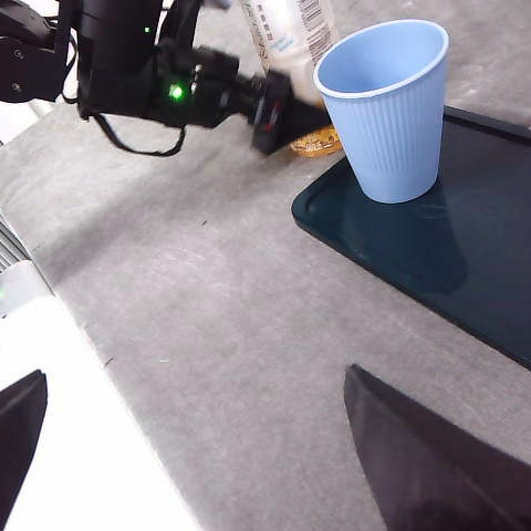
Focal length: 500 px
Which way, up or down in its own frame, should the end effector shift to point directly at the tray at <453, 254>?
down
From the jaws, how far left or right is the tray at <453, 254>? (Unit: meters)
right: 0.166m
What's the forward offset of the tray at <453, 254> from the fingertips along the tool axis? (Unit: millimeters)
about 201mm
